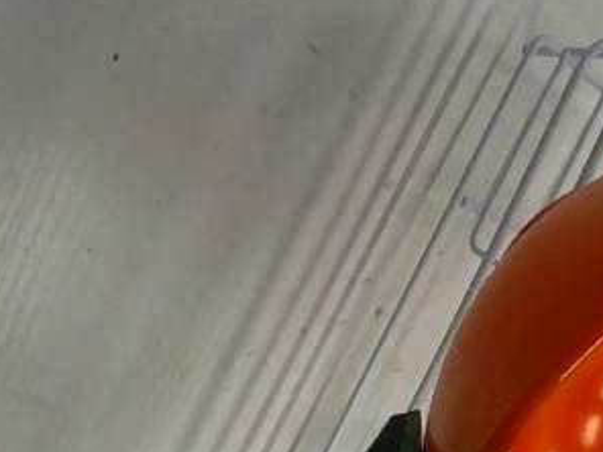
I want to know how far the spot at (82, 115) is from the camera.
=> 23.1 cm.
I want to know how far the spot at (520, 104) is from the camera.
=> 30.1 cm.
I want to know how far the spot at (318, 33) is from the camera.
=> 25.5 cm.
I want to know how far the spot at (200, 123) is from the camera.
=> 24.7 cm.
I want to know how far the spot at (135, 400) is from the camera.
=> 26.8 cm.
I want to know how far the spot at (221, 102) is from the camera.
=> 24.8 cm.
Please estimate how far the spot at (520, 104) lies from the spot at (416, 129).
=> 4.8 cm.
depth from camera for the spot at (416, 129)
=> 28.3 cm.
